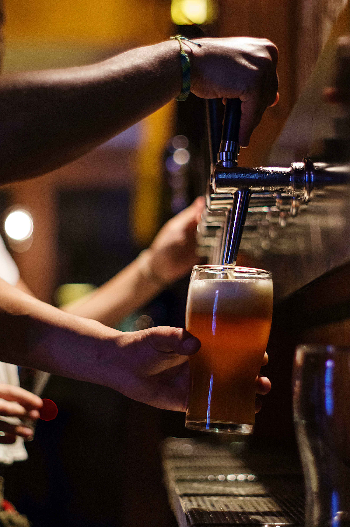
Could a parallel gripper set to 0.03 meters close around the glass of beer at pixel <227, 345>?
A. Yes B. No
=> B
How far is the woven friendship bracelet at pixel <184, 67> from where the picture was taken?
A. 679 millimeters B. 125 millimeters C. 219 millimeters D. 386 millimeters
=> A
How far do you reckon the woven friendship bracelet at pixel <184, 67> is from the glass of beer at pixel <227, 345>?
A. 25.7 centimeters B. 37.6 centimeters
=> A
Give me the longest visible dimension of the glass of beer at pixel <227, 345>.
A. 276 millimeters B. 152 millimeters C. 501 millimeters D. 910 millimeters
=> B
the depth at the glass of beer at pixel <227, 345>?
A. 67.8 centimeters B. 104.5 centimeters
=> A
